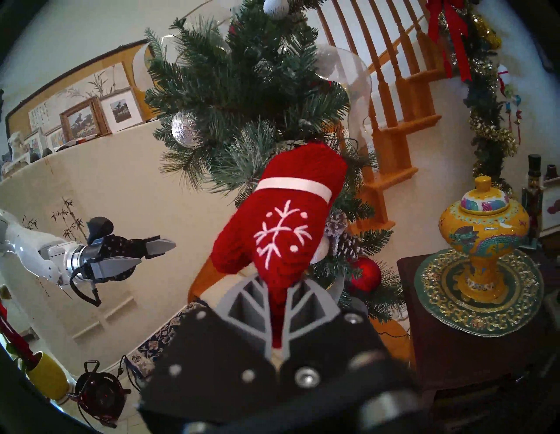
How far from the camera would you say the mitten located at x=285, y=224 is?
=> Around 10.6 cm.
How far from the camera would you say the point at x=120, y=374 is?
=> Around 111.1 cm.
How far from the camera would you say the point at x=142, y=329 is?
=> Around 136.8 cm.
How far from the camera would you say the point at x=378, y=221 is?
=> Around 94.8 cm.
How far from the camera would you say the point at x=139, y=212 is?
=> Around 139.4 cm.
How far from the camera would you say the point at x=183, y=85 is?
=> Around 33.9 cm.
